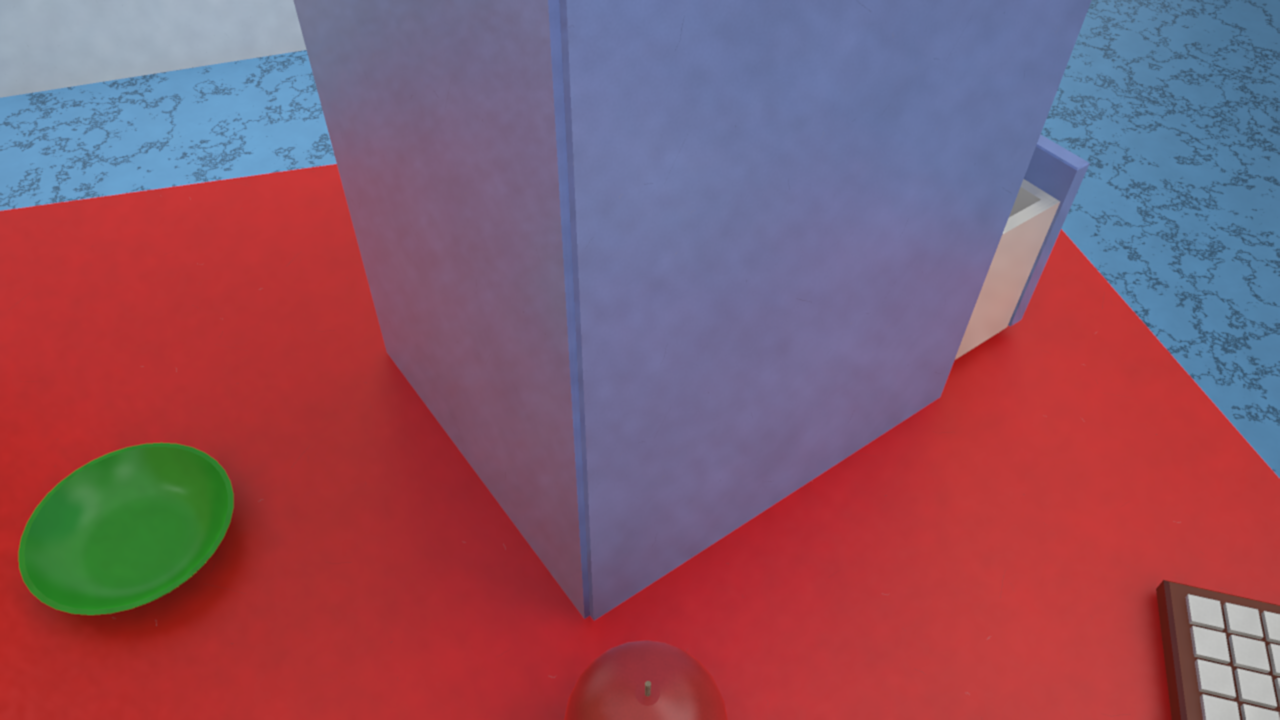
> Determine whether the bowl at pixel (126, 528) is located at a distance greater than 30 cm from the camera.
yes
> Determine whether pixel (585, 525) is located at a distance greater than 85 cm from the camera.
no
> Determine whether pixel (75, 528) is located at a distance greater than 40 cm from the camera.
yes
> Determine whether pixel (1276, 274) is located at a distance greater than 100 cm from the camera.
yes
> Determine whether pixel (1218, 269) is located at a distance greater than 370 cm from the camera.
no
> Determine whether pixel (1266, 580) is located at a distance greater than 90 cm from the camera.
no
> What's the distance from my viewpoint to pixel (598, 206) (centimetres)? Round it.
Looks like 31 cm.
